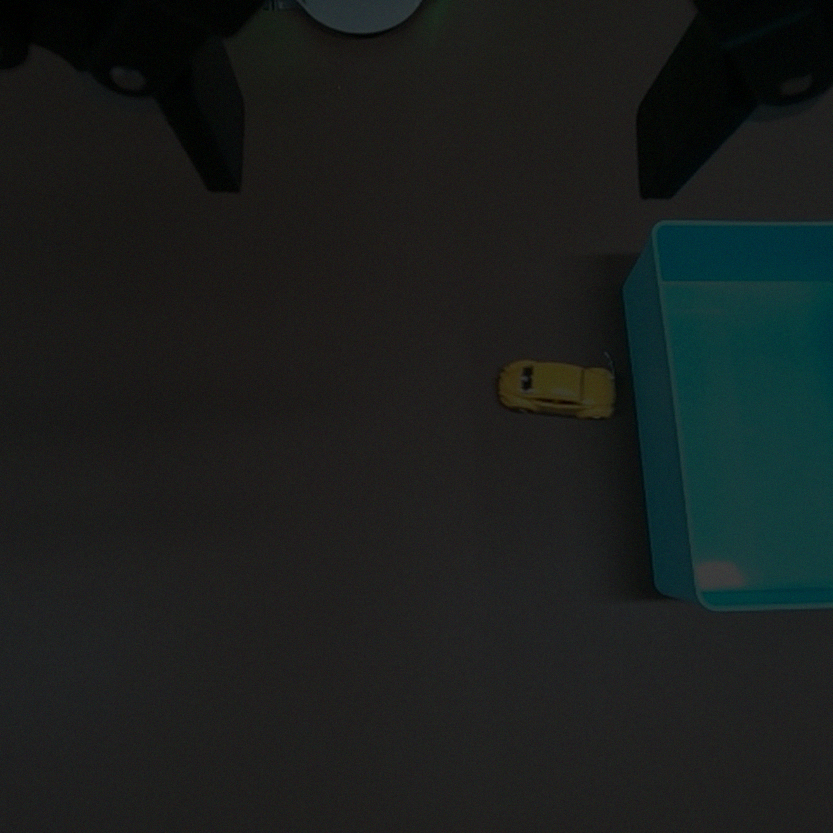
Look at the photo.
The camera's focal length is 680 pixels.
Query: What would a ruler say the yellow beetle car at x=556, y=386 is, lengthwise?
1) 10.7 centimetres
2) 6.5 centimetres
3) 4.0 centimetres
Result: 1)
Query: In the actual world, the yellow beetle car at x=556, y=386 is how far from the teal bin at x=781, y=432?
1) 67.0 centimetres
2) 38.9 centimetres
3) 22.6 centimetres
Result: 3)
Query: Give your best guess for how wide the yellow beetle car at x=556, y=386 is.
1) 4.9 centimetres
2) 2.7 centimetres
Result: 1)
